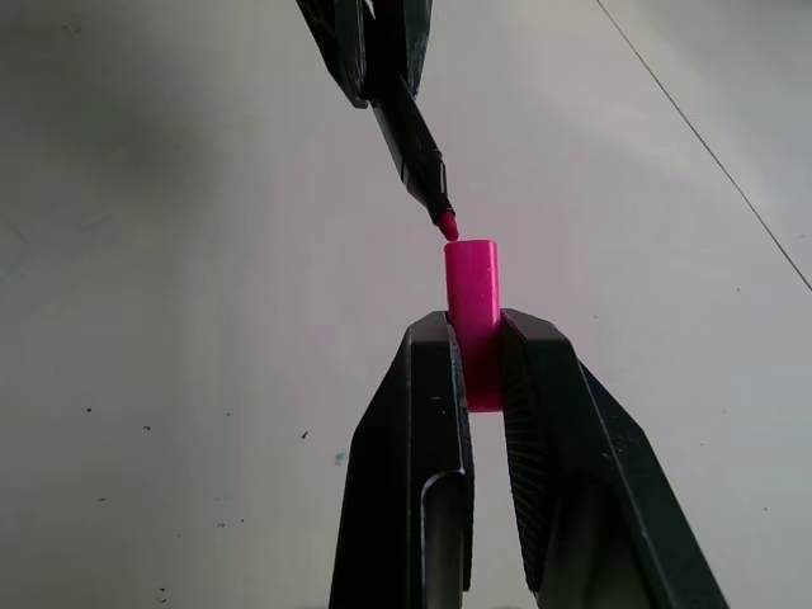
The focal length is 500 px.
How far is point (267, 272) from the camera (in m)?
0.190
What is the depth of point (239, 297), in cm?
18.2
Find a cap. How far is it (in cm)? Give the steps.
Pixel: (472, 305)
Opposite edges: (470, 240), (481, 411)
Size in pixels = √((481 - 470)² + (411 - 240)²) = 171 px
True size ≈ 3.3 cm
Distance = focal length · true size / size in pixels = 500 · 3.3 / 171 = 9.6 cm
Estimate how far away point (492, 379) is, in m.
0.092
